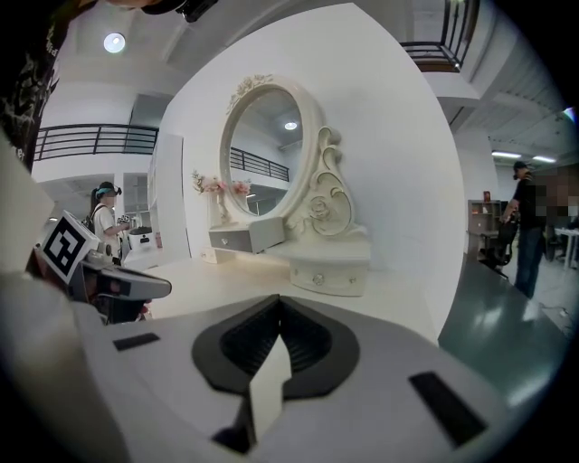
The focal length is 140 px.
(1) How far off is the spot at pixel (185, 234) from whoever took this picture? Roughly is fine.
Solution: roughly 44 in
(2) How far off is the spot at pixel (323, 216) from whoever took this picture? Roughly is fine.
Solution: roughly 14 in
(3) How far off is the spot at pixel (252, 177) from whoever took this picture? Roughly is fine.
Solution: roughly 22 in
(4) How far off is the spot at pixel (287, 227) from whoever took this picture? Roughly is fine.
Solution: roughly 18 in
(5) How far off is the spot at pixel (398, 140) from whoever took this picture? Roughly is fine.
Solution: roughly 10 in
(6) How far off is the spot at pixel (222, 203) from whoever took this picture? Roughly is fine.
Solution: roughly 24 in
